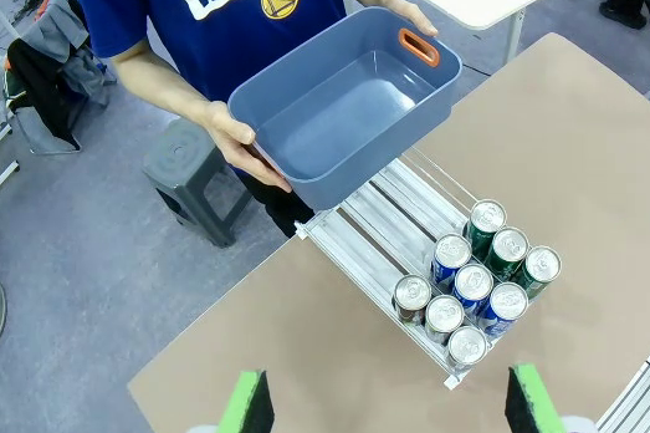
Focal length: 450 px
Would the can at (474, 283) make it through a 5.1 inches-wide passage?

Yes.

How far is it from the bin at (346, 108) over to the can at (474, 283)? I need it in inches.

12.2

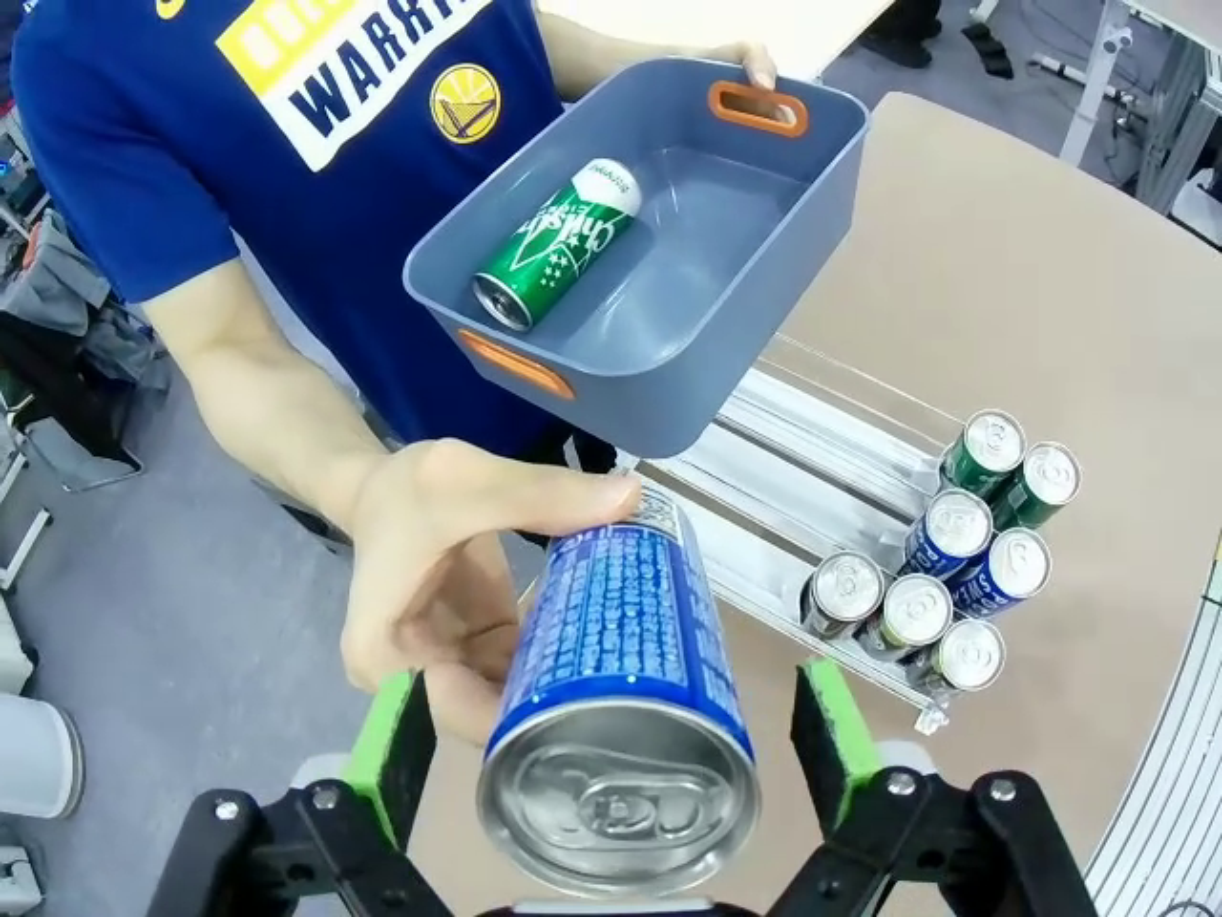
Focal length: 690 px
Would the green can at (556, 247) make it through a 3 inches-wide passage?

Yes.

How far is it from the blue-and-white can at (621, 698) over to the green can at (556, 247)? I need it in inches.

13.8

